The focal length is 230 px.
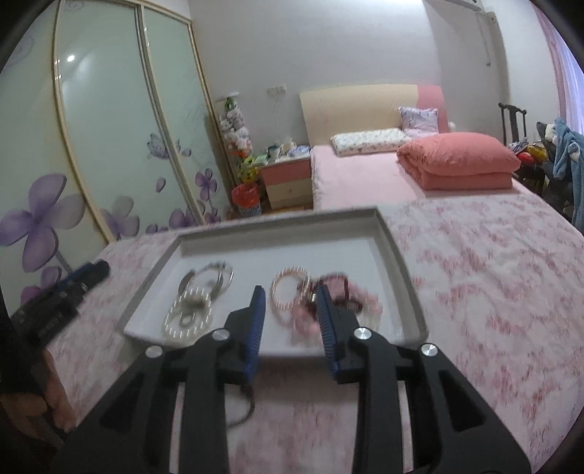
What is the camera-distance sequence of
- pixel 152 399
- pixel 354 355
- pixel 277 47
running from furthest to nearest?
pixel 277 47 → pixel 354 355 → pixel 152 399

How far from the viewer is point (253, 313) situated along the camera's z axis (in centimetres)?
9.8

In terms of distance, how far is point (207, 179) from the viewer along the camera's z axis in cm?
183.8

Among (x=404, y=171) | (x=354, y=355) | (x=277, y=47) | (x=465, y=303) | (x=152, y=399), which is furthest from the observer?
(x=277, y=47)

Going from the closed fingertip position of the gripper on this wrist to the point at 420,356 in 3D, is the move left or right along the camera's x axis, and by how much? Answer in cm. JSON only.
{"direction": "right", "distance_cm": 4.6}

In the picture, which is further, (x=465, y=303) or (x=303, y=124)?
(x=303, y=124)

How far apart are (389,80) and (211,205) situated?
2.10 meters

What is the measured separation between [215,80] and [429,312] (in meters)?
2.48

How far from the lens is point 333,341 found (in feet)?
0.26

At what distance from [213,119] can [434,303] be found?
7.742ft

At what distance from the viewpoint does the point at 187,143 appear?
1.55 meters

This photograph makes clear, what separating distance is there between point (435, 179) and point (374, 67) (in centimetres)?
148.9

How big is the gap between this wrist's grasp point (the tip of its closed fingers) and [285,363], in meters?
0.07

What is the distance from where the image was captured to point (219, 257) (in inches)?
13.32

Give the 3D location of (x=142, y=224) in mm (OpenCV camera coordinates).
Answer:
(-861, -80, 1100)

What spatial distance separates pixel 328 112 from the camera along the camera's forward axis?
1853mm

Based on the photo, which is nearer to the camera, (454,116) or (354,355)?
(354,355)

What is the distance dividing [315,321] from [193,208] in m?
1.64

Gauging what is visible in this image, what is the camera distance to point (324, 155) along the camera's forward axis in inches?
70.12

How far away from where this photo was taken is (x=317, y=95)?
1.79 metres

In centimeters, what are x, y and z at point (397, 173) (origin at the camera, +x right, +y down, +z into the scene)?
(66.3, -40.3, 124.4)

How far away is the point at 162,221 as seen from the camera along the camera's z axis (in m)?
1.28

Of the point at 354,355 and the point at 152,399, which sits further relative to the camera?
the point at 354,355

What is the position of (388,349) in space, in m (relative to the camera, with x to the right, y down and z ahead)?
(0.035, 0.040, 0.068)

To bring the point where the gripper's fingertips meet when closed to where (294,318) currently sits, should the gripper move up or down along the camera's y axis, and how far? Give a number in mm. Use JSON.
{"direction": "down", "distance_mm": 41}

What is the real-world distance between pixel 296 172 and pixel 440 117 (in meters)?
1.61

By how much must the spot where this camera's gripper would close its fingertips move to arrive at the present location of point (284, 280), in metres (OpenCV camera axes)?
(-0.009, 0.015, 0.139)
